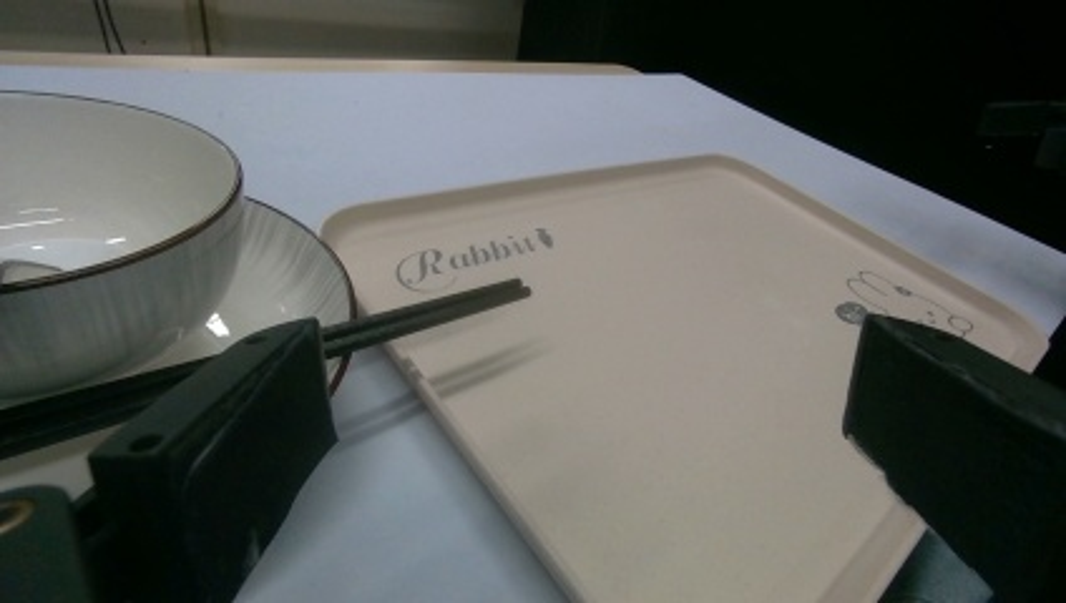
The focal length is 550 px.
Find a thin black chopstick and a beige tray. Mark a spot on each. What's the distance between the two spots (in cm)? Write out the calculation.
Thin black chopstick: at (41, 420), depth: about 12.8 cm
Beige tray: at (634, 395), depth: about 23.3 cm
Offset across the image: about 16.0 cm
Depth offset = 23.3 - 12.8 = 10.5 cm
Total distance = sqrt(offset across the image^2 + depth offset^2) = sqrt(16.0^2 + 10.5^2) = 19.1 cm
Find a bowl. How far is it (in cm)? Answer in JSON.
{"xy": [119, 182], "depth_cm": 19.0}
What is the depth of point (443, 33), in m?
1.710
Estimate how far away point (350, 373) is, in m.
0.210
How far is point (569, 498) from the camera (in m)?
0.185
